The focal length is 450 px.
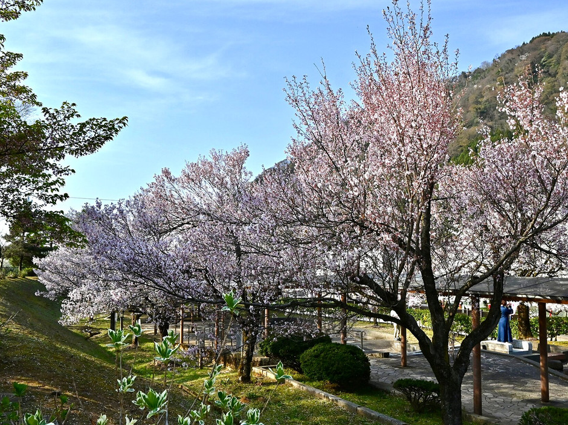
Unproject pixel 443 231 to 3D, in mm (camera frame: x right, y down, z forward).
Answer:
(3014, 356, 8576)

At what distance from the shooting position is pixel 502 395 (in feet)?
37.6

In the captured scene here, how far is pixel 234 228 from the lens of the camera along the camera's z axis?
10.5 meters

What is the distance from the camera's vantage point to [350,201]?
23.0ft

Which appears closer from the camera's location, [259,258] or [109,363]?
[259,258]

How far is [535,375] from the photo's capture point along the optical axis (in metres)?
13.6

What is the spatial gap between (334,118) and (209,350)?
1021 cm

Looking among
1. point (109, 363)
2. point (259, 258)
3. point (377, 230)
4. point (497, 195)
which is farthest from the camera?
point (109, 363)

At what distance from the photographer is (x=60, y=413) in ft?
10.5

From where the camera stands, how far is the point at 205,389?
2618 millimetres

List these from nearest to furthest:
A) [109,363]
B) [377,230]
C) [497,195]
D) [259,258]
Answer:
[377,230] < [497,195] < [259,258] < [109,363]

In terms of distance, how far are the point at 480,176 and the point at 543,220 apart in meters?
2.24

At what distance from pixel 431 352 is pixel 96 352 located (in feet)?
42.1

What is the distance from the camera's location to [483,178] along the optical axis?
27.9ft

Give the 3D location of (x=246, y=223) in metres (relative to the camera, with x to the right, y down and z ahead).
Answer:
(-0.78, 0.23, 9.42)

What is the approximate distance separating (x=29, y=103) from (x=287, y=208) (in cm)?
702

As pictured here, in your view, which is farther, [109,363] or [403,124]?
[109,363]

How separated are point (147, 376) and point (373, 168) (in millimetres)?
7073

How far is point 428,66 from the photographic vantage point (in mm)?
7230

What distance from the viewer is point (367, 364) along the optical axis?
12.1 m

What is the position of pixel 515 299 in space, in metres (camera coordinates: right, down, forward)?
(5.51, 2.08, 10.80)

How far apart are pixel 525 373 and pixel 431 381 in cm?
542

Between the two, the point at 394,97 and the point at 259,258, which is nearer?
the point at 394,97
